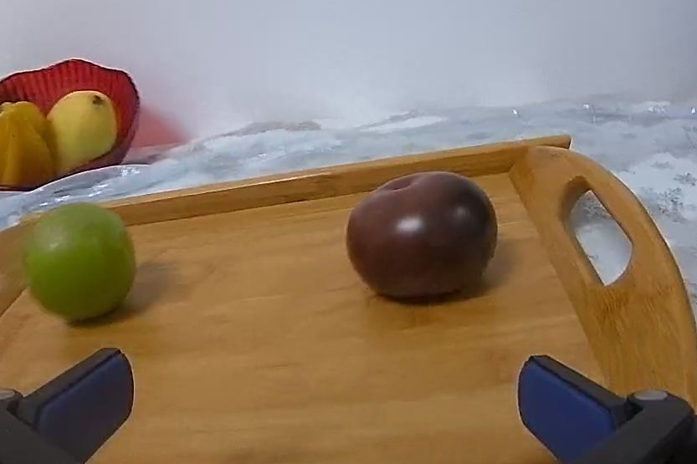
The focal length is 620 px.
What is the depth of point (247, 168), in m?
0.53
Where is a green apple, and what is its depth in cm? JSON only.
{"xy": [81, 251], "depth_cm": 28.0}
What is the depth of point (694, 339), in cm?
17.2
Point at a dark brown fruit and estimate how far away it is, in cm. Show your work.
Pixel: (420, 236)
Edge pixels: (347, 243), (496, 227)
Span in pixels = √((496 − 347)² + (243 − 227)²) = 150 px
Real span ≈ 6.5 cm
Depth = focal length × real span ÷ span in pixels = 620 × 6.5 ÷ 150 = 26.9 cm
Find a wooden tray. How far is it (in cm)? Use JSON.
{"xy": [290, 395], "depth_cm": 22.7}
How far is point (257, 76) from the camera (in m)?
0.73
